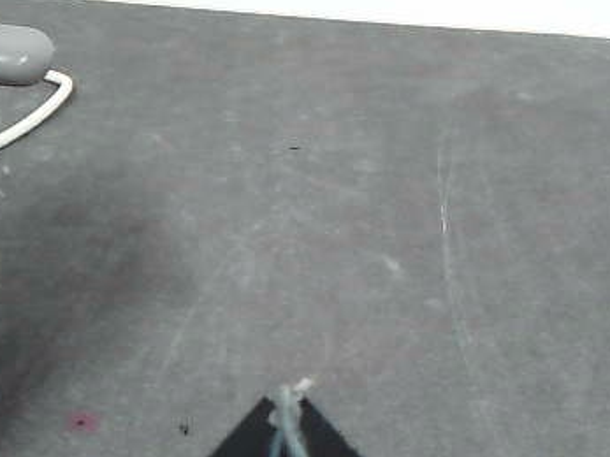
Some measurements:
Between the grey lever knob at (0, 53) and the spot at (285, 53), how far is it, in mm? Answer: Around 439 mm.
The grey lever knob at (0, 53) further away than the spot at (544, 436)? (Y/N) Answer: N
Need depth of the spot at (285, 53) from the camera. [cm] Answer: I'd estimate 67 cm.
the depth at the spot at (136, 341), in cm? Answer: The camera is 33 cm from the spot at (136, 341).
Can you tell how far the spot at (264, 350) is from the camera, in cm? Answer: 34 cm or so.
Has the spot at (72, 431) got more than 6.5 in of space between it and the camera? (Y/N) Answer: Y
